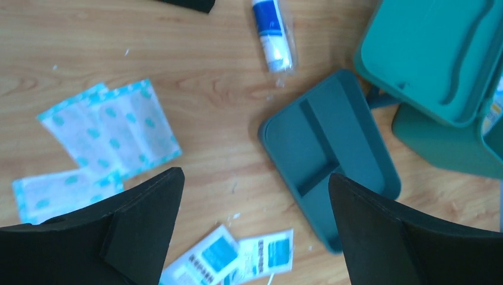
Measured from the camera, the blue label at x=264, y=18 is 29 centimetres away.
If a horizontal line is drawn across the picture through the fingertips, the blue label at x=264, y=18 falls above it.
